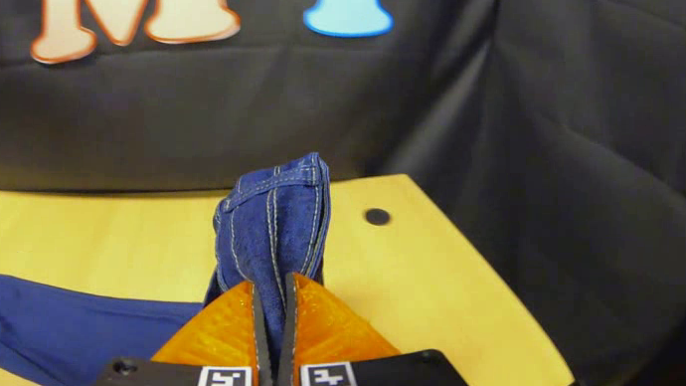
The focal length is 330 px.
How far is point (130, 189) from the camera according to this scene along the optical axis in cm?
46.6

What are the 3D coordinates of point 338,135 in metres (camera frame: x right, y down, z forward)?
(-0.006, -0.107, 0.524)

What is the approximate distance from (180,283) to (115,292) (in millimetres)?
93

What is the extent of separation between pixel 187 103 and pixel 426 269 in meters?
0.444

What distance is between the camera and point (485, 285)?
44.3cm

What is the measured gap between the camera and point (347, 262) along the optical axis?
45.7 centimetres

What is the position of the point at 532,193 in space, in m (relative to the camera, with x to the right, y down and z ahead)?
(0.465, 0.024, 0.683)

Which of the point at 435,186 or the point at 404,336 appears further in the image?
the point at 435,186

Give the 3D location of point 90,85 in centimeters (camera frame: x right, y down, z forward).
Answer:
(-34.8, -16.1, 31.9)

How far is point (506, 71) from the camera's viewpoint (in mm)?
616

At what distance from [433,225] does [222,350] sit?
51.1 centimetres

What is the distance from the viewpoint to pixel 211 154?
45.8cm

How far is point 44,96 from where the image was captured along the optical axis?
0.964ft

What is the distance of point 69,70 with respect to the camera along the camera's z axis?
29.1cm

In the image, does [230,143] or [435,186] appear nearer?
[230,143]

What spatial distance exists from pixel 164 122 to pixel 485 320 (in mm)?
562

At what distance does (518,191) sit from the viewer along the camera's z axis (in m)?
0.712

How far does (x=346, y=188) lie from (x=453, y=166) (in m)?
0.282

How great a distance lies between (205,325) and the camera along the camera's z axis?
0.092m

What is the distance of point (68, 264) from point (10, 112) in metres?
0.295

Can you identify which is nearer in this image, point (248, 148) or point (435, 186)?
point (248, 148)
